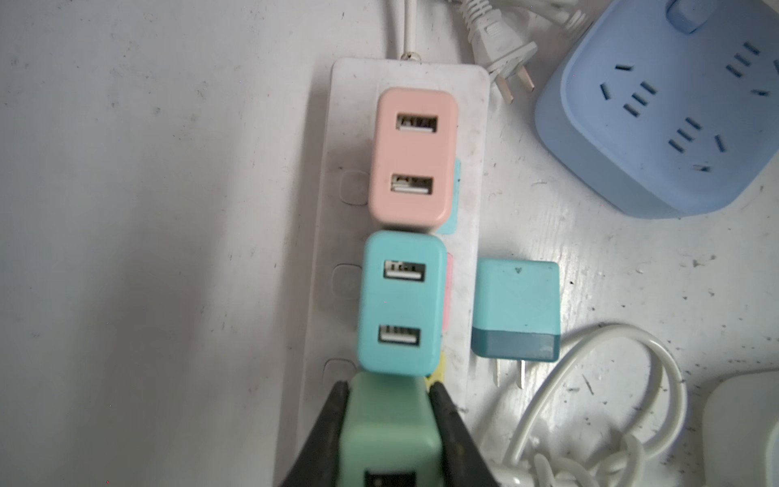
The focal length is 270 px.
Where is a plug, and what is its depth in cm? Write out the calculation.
Position in the image: (404, 264)
Opposite edges: (360, 299), (444, 307)
Size in pixels = √((444 - 360)² + (307 - 299)²) = 84 px
Physical size ≈ 2.5 cm
Depth = focal length · physical size / size in pixels = 270 · 2.5 / 84 = 8.0 cm
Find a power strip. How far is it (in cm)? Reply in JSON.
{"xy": [361, 78], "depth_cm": 13.2}
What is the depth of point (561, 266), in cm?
15.4
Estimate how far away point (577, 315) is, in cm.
15.3
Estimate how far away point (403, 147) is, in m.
0.084
